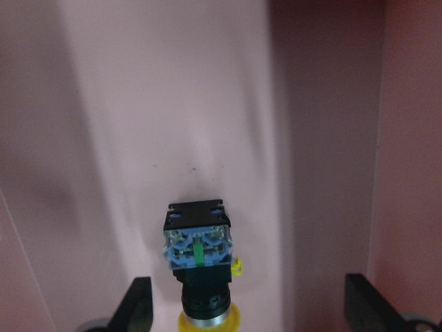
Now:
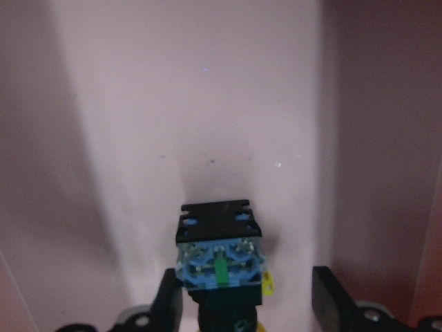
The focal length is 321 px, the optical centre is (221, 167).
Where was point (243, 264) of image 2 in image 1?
[216, 248]
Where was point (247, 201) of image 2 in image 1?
[221, 200]
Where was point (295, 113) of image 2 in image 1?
[256, 132]
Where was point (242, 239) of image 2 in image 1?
[214, 227]
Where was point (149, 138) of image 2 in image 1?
[144, 151]
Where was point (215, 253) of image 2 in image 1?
[193, 239]
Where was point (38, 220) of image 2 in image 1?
[54, 216]
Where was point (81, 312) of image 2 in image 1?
[86, 296]
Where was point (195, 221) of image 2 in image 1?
[179, 215]
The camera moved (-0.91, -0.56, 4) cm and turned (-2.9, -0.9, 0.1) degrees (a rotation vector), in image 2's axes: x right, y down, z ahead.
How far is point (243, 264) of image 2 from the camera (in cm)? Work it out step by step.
In image 1: (216, 248)
Lens distortion: small
Without the rotation = (216, 248) rotated by (2.9, 0.9, -0.1) degrees = (221, 231)
Disparity in y = 231 − 264 = -33 px
Pixels from centre = 231 − 167 = 64 px
Depth = (focal length × move down − pixels from centre × move ahead) ÷ disparity = (321 × (-0.56) − 64 × 4) ÷ (-33) = (-179.76 − 256) ÷ (-33) = -435.76 ÷ (-33) = 13.2 cm
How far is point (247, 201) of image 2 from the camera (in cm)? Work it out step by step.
In image 1: (221, 200)
Lens distortion: small
Without the rotation = (221, 200) rotated by (2.9, 0.9, -0.1) degrees = (226, 184)
Disparity in x = 226 − 247 = -21 px
Pixels from centre = 226 − 221 = 5 px
Depth = (focal length × move right − pixels from centre × move ahead) ÷ disparity = (321 × (-0.91) − 5 × 4) ÷ (-21) = (-292.11 − 20) ÷ (-21) = -312.11 ÷ (-21) = 14.9 cm
